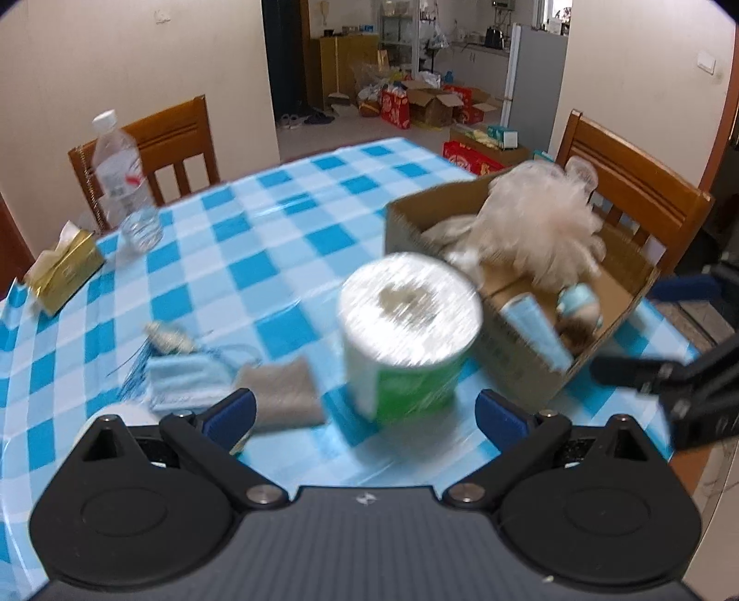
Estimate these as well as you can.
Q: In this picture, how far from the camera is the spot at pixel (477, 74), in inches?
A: It's about 140.3 inches away.
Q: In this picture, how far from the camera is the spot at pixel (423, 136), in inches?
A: It's about 108.6 inches away.
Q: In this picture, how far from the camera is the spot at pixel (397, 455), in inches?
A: It's about 10.2 inches away.
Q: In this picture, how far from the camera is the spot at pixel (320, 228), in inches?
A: It's about 18.4 inches away.
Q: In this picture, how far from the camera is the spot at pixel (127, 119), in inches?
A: It's about 53.0 inches away.
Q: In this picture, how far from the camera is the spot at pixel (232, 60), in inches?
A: It's about 58.0 inches away.
